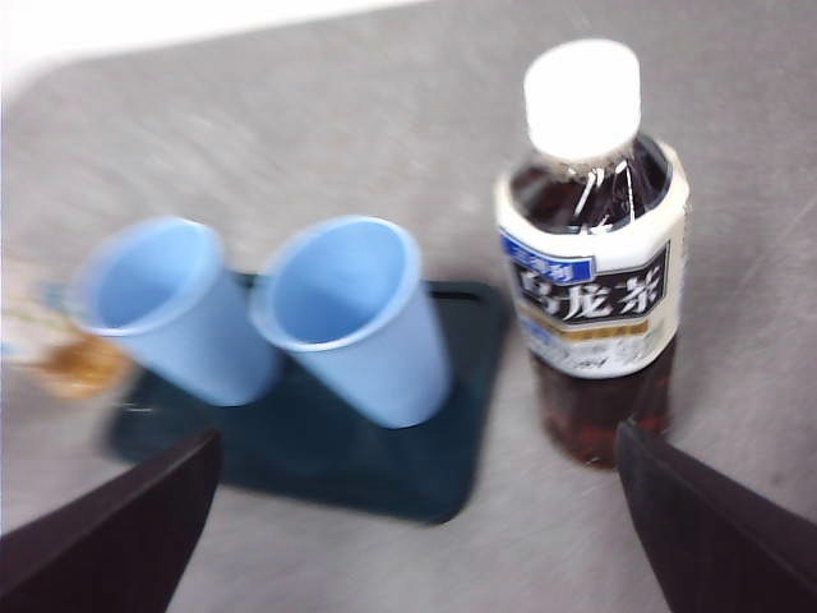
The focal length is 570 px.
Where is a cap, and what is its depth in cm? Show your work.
Position in the image: (582, 83)
Opposite edges: (582, 40), (582, 161)
Size in the image = 161 - 40 = 121 px
True size ≈ 3.4 cm
Distance = focal length × true size / size in the image = 570 × 3.4 / 121 = 16.0 cm
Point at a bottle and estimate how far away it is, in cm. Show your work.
Position in the image: (591, 211)
Opposite edges: (501, 247), (685, 257)
Size in the image = √((685 - 501)² + (257 - 247)²) = 184 px
True size ≈ 5.9 cm
Distance = focal length × true size / size in the image = 570 × 5.9 / 184 = 18.3 cm
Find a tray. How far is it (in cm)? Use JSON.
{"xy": [299, 443], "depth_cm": 35.8}
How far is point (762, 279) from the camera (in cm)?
34.0
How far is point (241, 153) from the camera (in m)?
0.589
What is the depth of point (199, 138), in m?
0.631
